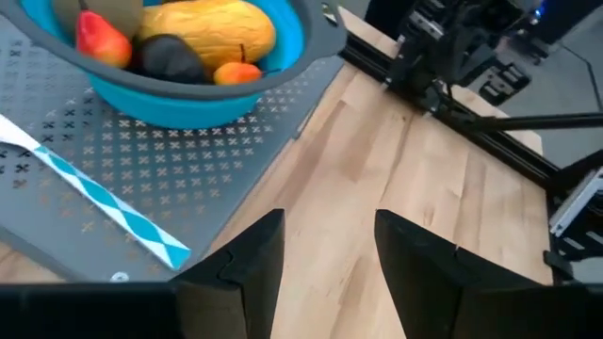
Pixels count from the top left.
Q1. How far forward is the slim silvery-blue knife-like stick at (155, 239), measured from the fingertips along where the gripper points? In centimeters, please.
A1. ~6.3 centimeters

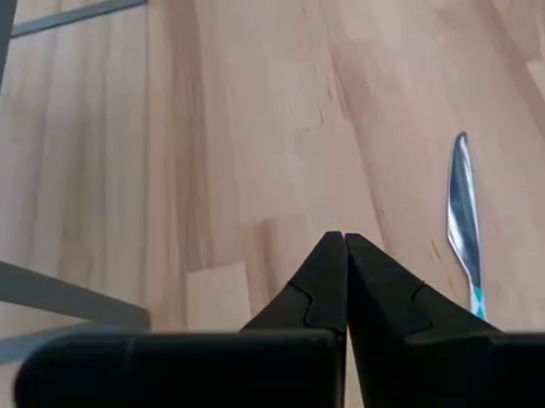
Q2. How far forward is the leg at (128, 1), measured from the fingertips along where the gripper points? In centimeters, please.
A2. ~33.8 centimeters

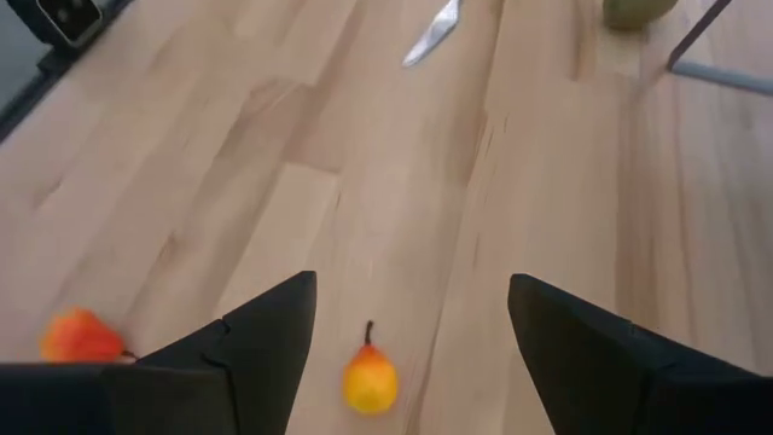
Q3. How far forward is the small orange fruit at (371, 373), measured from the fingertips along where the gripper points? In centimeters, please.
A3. ~6.6 centimeters

